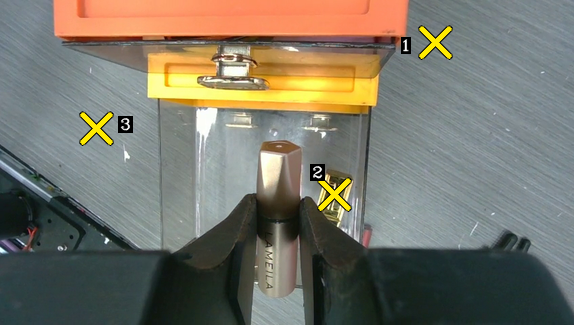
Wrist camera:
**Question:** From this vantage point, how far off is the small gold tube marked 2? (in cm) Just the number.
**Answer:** 24.5

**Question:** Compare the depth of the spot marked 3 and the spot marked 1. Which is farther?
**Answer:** spot marked 3

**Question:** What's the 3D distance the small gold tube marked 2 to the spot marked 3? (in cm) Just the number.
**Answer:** 33.7

